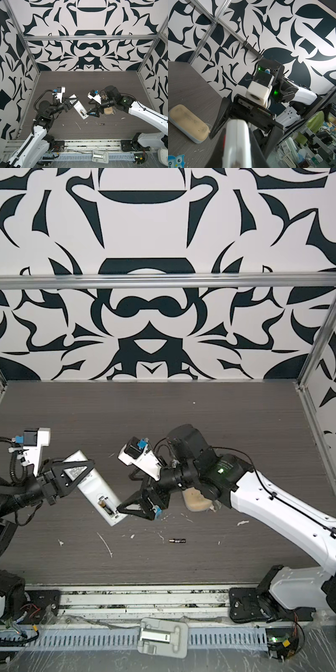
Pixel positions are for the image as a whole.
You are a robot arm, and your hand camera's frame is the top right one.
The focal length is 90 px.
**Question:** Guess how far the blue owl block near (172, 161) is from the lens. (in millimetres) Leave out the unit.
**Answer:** 246

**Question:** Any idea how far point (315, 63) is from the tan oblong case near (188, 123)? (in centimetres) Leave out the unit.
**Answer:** 85.3

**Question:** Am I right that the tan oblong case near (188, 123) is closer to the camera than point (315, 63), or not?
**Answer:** Yes

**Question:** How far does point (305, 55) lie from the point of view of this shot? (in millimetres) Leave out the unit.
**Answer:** 748

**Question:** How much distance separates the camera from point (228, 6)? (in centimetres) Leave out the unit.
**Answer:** 73.7

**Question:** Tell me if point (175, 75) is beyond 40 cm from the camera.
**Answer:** Yes

